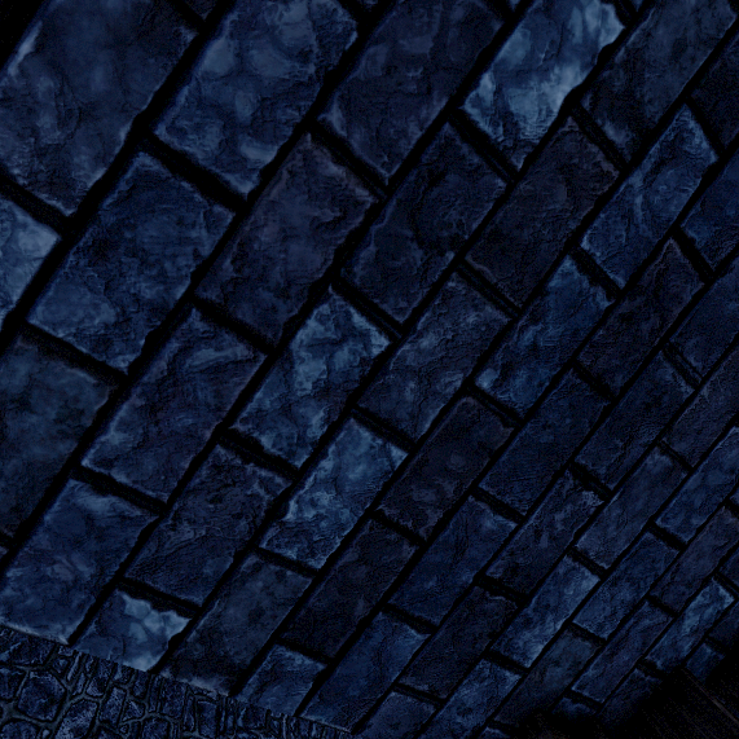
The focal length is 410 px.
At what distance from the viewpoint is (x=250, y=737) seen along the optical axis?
6.44 meters

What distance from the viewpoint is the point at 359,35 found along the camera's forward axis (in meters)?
0.72

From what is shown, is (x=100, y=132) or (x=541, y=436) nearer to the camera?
(x=100, y=132)

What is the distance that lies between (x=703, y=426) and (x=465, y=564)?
2.47ft

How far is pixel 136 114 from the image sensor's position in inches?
26.4

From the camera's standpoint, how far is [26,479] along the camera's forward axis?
757 mm

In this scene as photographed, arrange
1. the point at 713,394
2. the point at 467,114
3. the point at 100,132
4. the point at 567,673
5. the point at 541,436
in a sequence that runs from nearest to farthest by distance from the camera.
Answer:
the point at 100,132 → the point at 467,114 → the point at 541,436 → the point at 713,394 → the point at 567,673

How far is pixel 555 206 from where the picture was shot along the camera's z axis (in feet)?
2.85

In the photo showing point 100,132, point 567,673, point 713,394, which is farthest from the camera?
point 567,673

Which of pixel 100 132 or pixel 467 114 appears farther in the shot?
pixel 467 114

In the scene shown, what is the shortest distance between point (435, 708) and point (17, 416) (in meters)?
1.25

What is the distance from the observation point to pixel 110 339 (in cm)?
74

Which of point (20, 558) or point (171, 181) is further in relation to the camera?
point (20, 558)

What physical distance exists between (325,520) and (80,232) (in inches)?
28.1

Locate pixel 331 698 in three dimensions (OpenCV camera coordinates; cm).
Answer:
(-10, 85, 104)

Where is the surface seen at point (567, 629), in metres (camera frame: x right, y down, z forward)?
(0.58, 0.76, 1.18)

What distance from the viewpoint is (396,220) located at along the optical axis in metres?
0.80

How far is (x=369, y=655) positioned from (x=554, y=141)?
4.13 ft

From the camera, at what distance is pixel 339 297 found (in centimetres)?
81

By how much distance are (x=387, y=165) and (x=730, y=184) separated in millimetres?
817

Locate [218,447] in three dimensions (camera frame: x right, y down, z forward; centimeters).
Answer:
(-30, 16, 82)

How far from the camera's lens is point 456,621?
1.08 meters

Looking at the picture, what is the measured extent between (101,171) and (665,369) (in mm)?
1272
